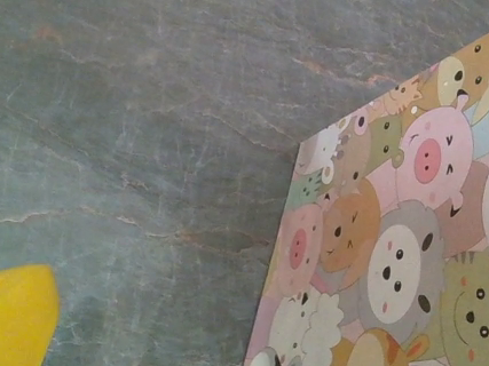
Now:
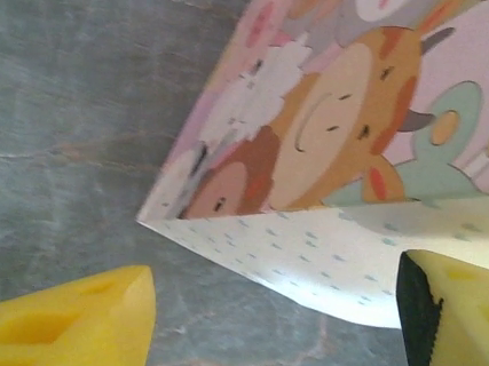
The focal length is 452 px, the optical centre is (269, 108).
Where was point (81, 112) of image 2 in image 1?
[194, 212]
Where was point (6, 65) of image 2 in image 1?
[156, 179]
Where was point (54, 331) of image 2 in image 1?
on the gripper
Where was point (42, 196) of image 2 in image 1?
[167, 262]
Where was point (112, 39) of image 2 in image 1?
[215, 166]
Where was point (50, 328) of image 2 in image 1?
on the gripper
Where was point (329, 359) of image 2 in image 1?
out of view
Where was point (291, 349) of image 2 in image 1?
out of view
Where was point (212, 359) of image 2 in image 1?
out of view
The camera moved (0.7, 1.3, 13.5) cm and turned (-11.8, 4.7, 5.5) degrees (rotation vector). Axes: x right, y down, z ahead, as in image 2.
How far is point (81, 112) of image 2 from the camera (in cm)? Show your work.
Same point in image 1: (194, 212)
Lens distortion: small
With the camera's turn undone = (194, 212) rotated by (11.8, -4.7, -5.5) degrees = (164, 126)
Shift in x = 164 - 81 = 83 px
Pixels from centre = 164 - 269 = -105 px
Depth = (focal length * move right - pixels from centre * move ahead) / shift = (452 * 0.7 - (-105) * 13.5) / 83 = (316.4 - (-1417.5)) / 83 = 1733.9 / 83 = 20.9 cm
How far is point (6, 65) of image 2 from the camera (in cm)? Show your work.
Same point in image 1: (156, 179)
Lens distortion: small
With the camera's turn undone = (156, 179) rotated by (11.8, -4.7, -5.5) degrees = (120, 98)
Shift in x = 120 - 6 = 114 px
Pixels from centre = 120 - 269 = -149 px
Depth = (focal length * move right - pixels from centre * move ahead) / shift = (452 * 0.7 - (-149) * 13.5) / 114 = (316.4 - (-2011.5)) / 114 = 2327.9 / 114 = 20.4 cm
